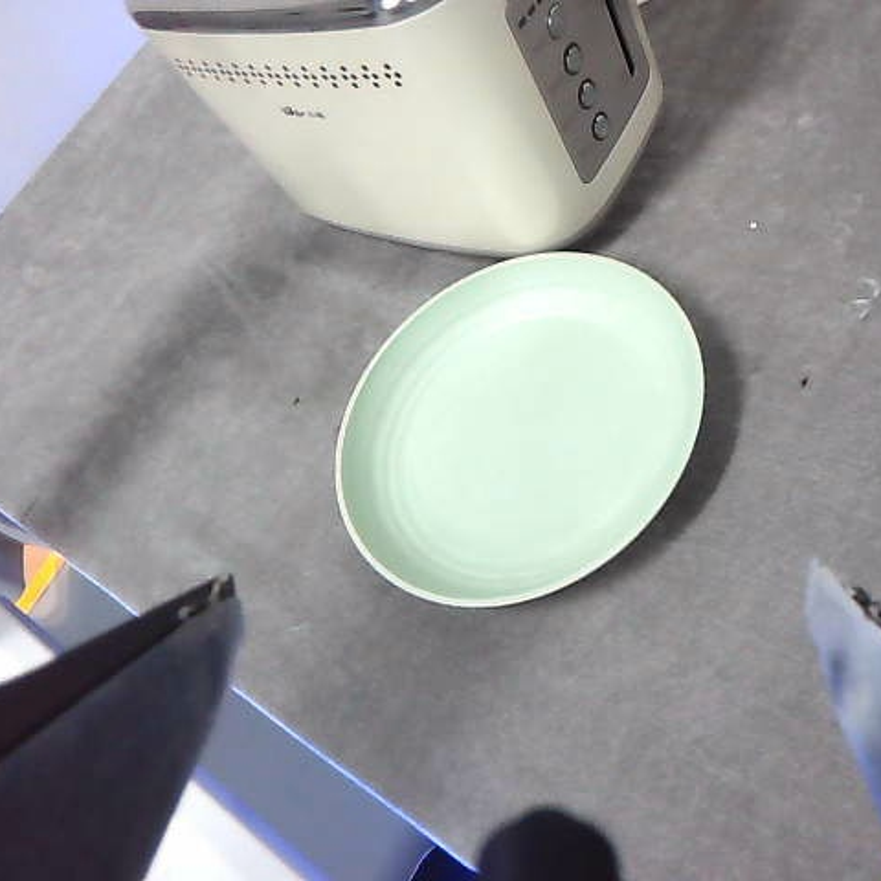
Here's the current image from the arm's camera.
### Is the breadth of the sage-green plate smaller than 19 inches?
yes

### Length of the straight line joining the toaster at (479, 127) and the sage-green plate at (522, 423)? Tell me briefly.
My estimate is 6 inches.

